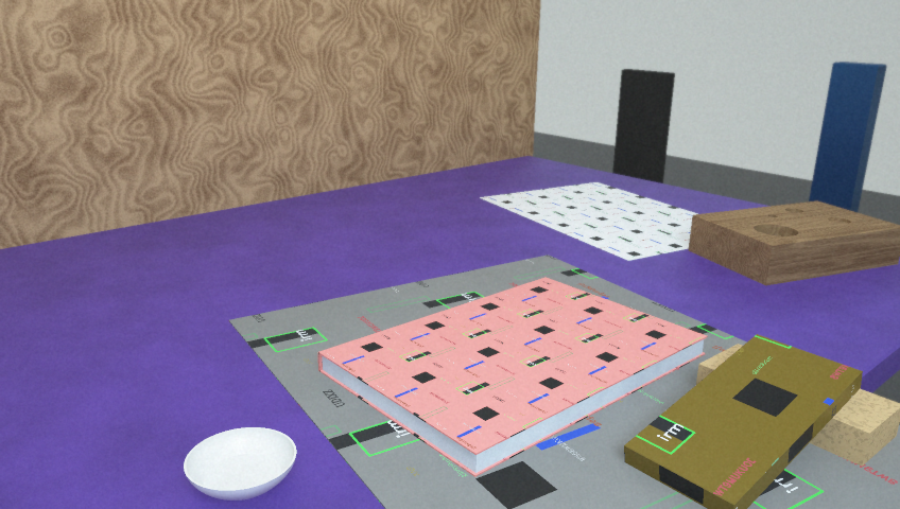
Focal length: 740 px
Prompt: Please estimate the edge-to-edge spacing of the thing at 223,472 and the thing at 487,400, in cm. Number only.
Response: 7.0

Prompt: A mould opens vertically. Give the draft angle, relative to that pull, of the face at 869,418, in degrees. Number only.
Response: 90

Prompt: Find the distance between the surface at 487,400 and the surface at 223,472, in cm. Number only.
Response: 16.2

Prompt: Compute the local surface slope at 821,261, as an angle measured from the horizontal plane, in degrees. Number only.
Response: 90

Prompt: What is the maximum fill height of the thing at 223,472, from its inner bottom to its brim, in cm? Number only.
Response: 1.2

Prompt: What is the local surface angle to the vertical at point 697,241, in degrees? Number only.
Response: 0

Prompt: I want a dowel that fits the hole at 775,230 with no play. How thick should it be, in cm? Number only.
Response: 4.2

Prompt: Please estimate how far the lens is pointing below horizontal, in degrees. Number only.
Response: 19

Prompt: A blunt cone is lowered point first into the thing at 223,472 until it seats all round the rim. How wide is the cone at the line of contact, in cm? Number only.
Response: 5.8

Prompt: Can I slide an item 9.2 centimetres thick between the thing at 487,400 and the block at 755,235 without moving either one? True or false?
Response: True

